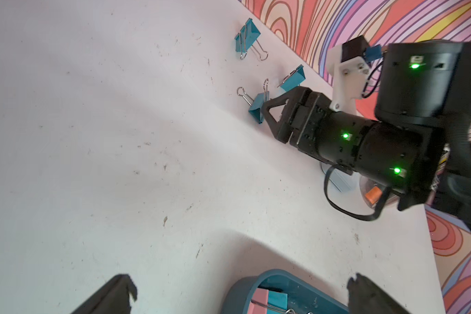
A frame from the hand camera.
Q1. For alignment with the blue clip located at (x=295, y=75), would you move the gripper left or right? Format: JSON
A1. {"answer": "right"}

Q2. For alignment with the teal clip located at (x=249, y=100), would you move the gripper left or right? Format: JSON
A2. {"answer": "right"}

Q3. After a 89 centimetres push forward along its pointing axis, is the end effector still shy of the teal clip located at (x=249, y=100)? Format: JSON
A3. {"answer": false}

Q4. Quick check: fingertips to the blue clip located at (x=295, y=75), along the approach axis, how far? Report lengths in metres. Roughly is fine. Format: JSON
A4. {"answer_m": 0.43}

